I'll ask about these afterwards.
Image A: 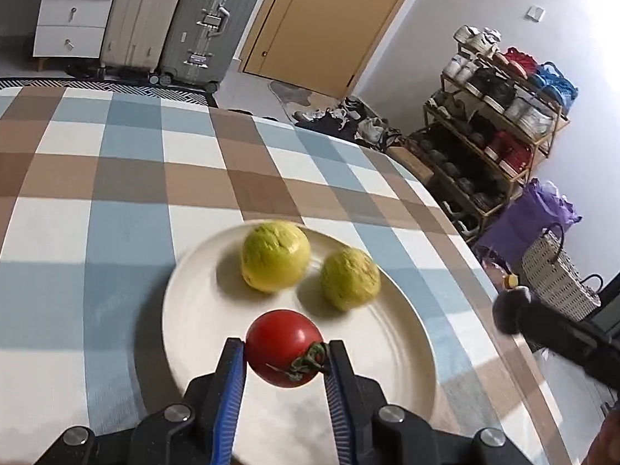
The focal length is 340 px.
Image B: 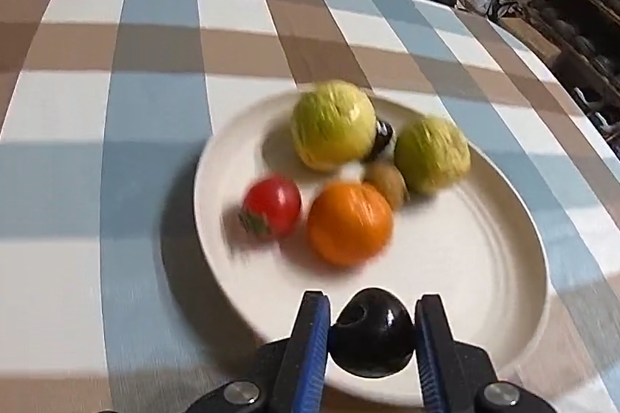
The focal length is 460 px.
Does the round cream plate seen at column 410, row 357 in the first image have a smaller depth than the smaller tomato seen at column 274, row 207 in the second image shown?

No.

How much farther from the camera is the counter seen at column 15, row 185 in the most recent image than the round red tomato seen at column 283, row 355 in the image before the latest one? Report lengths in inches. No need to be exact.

2 inches.

